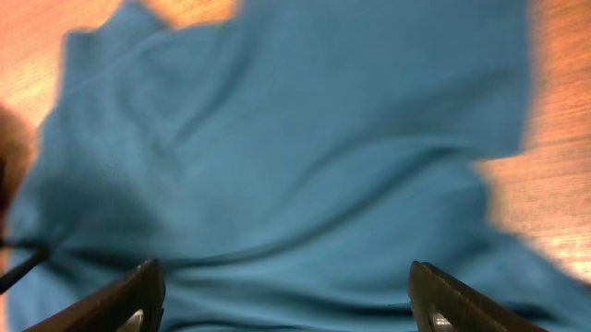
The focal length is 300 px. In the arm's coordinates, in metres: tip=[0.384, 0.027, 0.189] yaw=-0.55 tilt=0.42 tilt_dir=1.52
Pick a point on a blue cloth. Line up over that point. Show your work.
Blue cloth: at (265, 139)
Going straight down, the gripper lands at: (336, 189)
Offset right in the picture ≈ -0.071 m
Offset up in the picture ≈ 0.048 m
Picture right, in the arm's axes = (cos(yaw), sin(yaw)) = (cos(-0.55), sin(-0.55)) = (0.853, -0.523)
Picture up, in the arm's axes = (-sin(yaw), cos(yaw)) = (0.523, 0.853)
Move = offset right × picture right + offset up × picture up = -0.071 × (0.853, -0.523) + 0.048 × (0.523, 0.853) = (-0.035, 0.078) m
New position = tip + move = (0.384, 0.027) + (-0.035, 0.078) = (0.349, 0.105) m
Distance to move = √((-0.035)² + 0.078²) = 0.085 m
Lined up before moving (within 0.02 m)? 0.085 ≥ 0.02, so no
